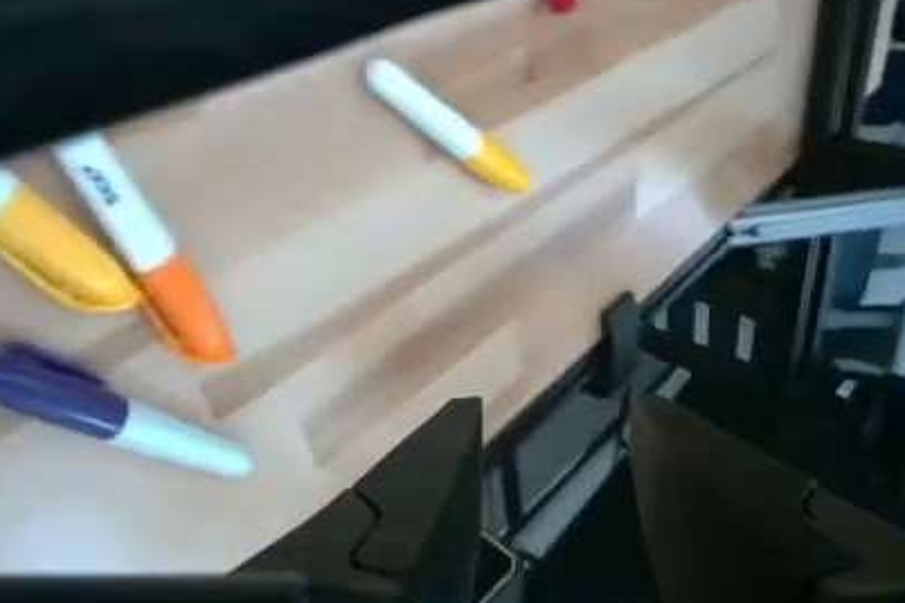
> Horizontally speaking, does the orange-capped marker at (181, 300) need to move left or right to be in the middle of the image? Format: JSON
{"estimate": "right"}
> How should the gripper move laterally to back off from the yellow-capped marker at (34, 239): to the right or to the left? Format: JSON
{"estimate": "right"}
> Would the fingertips end up beyond the yellow-capped marker at (34, 239) if the gripper moved forward exactly 3.2 centimetres? Format: JSON
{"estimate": false}
> Does a forward translation of 12 centimetres leave the gripper's fingertips short of the point level with the orange-capped marker at (181, 300)? Format: JSON
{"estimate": false}
